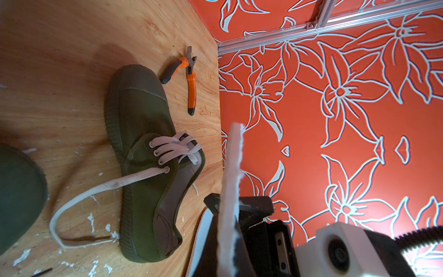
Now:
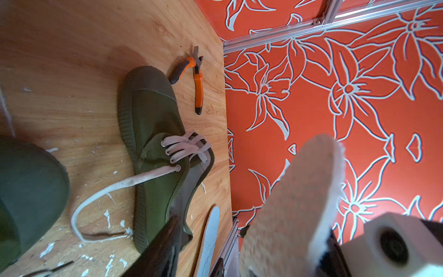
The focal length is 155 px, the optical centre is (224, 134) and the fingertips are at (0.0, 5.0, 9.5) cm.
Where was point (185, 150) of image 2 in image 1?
[174, 151]
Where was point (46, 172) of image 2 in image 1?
[20, 174]
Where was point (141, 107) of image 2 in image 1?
[129, 107]
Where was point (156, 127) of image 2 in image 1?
[144, 127]
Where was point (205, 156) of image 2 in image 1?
[195, 158]
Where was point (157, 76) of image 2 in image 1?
[147, 75]
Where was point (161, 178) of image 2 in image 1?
[148, 180]
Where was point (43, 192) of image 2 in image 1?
[16, 195]
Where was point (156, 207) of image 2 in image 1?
[143, 210]
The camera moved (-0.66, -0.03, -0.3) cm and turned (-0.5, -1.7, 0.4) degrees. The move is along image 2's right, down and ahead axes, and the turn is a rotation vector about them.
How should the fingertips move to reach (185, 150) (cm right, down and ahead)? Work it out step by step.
Match in image 1: (174, 151)
Lens distortion: small
Without the rotation = (174, 151) rotated by (0.5, 1.7, -0.4) degrees = (179, 150)
Parallax in x = 179 - 185 = -6 px, too small to triangulate
Depth: about 20.0 cm
Right of the camera = (x - centre x) * depth / focal length = (185 - 224) * 20.0 / 155 = -5.0 cm
Down from the camera = (y - centre y) * depth / focal length = (150 - 134) * 20.0 / 155 = 2.1 cm
From the fingertips = (right, down, depth) - fingertips = (-5.0, 2.1, 20.0) - (0.0, 5.0, 9.5) = (-5.0, -2.9, 10.5) cm
Is that point where the fingertips would close? no
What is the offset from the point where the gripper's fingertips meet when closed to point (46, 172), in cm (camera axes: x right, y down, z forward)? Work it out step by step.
Match in image 1: (20, 174)
Lens distortion: small
Without the rotation = (20, 174) rotated by (0.5, 1.7, -0.4) degrees = (33, 172)
Parallax in x = 33 - 46 = -13 px
Pixels from centre = 33 - 224 = -191 px
Depth = (focal length * move right - pixels from centre * move ahead) / parallax = (155 * (-0.66) - (-191) * (-0.3)) / (-13) = (-102.3 - 57.3) / (-13) = -159.6 / (-13) = 12.3 cm
Right of the camera: about -14.1 cm
Down from the camera: about 2.8 cm
From the fingertips = (right, down, depth) - fingertips = (-14.1, 2.8, 12.3) - (0.0, 5.0, 9.5) = (-14.1, -2.2, 2.8) cm
Is that point where the fingertips would close? no
